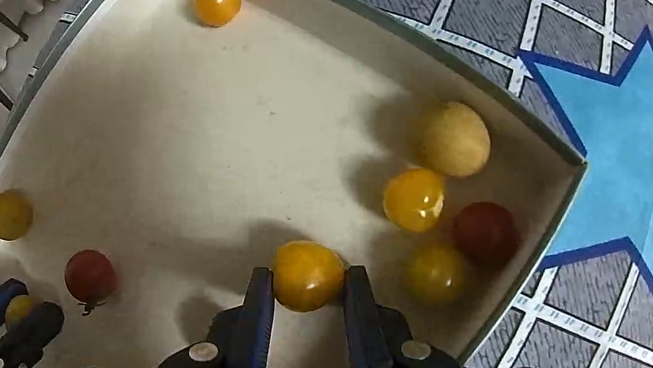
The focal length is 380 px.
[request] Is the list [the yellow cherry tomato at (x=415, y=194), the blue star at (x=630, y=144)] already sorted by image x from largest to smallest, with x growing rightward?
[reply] no
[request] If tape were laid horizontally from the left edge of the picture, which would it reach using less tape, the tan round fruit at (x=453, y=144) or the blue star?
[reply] the tan round fruit
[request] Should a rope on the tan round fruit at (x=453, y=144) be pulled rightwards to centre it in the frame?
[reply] no
